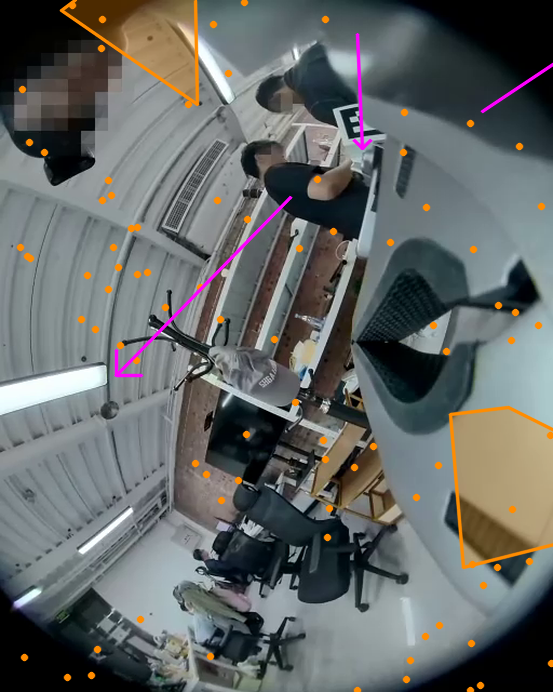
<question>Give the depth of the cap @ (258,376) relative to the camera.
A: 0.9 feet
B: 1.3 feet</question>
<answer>B</answer>
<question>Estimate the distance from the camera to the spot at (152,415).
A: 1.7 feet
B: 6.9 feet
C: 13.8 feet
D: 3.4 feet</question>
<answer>B</answer>
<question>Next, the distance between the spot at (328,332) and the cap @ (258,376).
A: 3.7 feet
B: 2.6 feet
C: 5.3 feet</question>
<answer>B</answer>
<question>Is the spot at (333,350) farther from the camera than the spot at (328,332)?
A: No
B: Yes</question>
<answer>B</answer>
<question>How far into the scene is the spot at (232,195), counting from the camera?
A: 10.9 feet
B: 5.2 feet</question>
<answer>B</answer>
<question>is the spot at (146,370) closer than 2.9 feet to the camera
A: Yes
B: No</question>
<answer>B</answer>
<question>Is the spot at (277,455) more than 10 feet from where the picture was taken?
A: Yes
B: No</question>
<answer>B</answer>
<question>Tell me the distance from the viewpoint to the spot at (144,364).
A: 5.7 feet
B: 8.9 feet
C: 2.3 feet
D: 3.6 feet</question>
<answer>A</answer>
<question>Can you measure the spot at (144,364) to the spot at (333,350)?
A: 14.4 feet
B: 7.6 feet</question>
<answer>B</answer>
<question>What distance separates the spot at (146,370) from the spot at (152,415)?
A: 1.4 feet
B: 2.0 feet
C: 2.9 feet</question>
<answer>C</answer>
